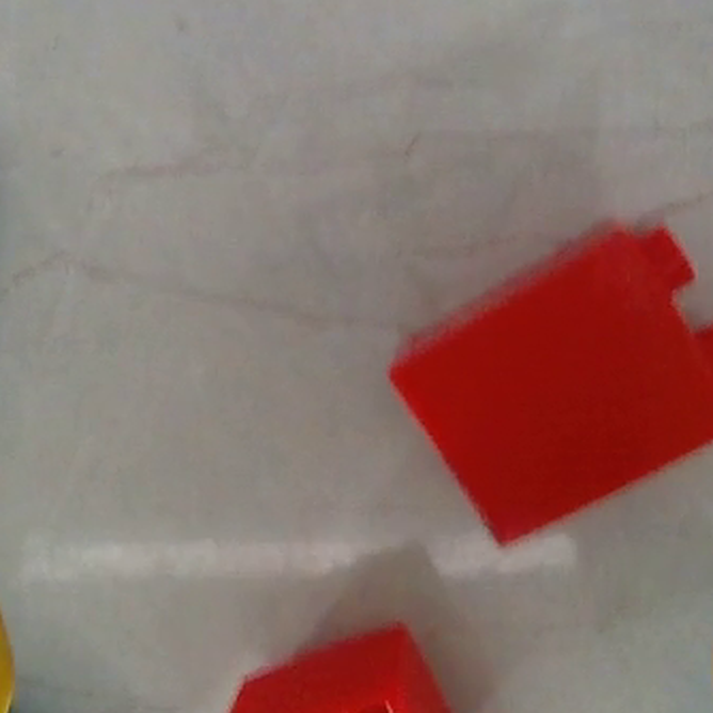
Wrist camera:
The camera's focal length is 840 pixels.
> How much distance separates the camera from the red lego at pixel column 573, row 381? No need to be exact.
0.11 m or so.
> open gripper how much for the red lego at pixel column 573, row 381? No need to be exact.
About 0.04 m.
